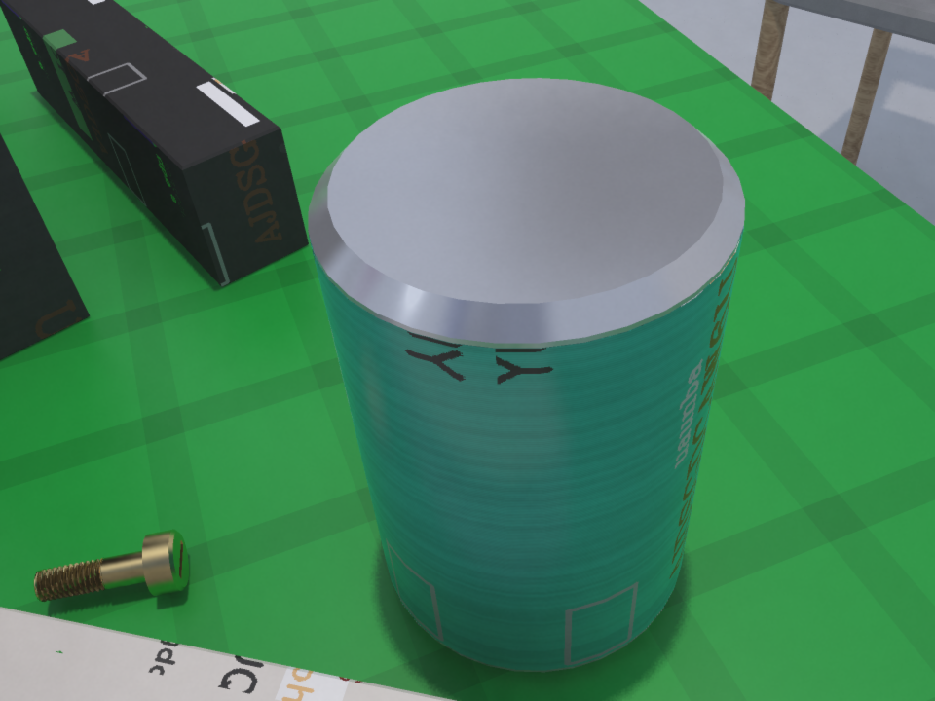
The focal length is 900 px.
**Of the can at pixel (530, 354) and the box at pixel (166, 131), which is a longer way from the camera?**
I'd go with the box.

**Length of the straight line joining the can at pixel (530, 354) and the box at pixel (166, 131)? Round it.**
About 21 centimeters apart.

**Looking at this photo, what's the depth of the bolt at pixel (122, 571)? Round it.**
I'd say 22 centimeters.

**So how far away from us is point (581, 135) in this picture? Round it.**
Roughly 16 centimeters.

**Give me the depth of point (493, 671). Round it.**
Estimated at 20 centimeters.

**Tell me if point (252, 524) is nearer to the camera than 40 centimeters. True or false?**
True

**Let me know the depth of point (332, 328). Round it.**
16 centimeters or so.

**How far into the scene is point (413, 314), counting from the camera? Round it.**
Roughly 13 centimeters from the viewpoint.

